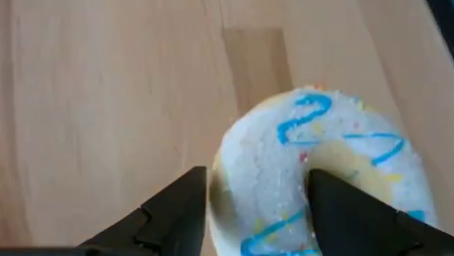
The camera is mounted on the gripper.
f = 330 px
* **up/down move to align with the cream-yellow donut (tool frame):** Up by 1.9 cm
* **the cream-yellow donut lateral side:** Right
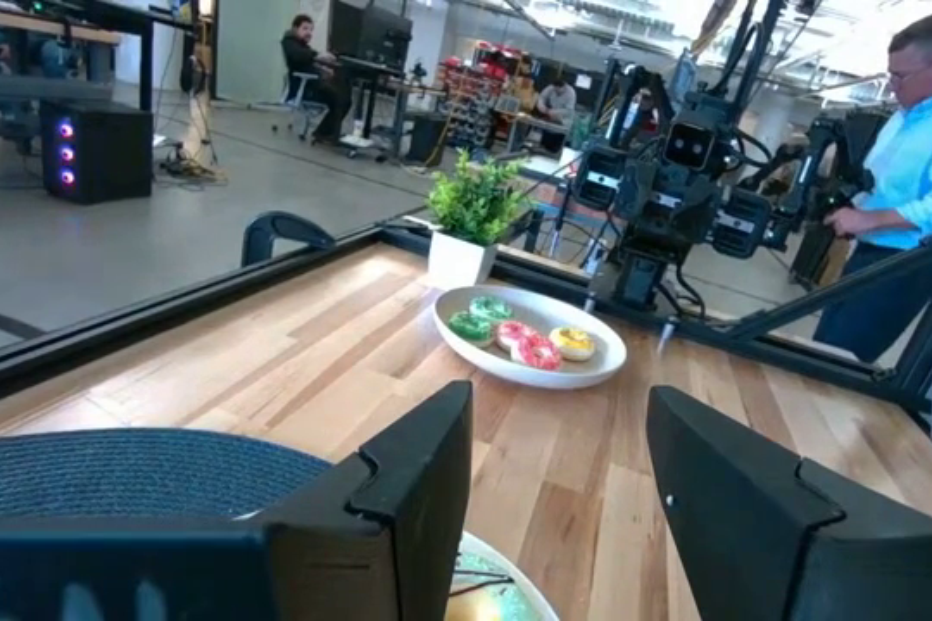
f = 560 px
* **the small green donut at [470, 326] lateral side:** Left
